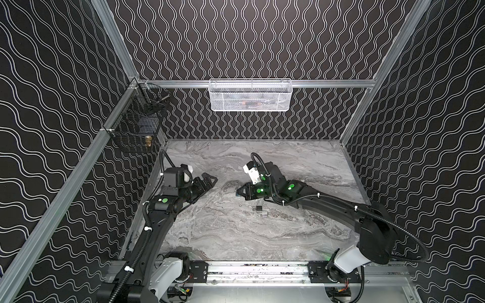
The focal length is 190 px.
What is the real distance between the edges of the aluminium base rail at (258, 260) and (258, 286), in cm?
9.2
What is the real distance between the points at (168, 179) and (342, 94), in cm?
96.5
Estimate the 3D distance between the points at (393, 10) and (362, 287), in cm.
106.4
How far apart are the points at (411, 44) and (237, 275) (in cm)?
116.8
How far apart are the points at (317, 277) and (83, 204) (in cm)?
89.8
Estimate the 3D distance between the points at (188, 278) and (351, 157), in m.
1.110
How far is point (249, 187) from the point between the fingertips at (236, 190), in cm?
10.9
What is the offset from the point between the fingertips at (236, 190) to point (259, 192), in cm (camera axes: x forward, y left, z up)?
-10.0, -8.6, 0.8
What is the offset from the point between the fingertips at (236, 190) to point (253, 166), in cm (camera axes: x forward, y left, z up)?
-5.8, -6.7, 10.2
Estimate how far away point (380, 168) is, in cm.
92.0
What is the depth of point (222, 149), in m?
1.176
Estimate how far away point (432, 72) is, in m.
0.661
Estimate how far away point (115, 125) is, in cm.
74.0
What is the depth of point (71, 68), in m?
0.593
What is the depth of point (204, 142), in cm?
121.5
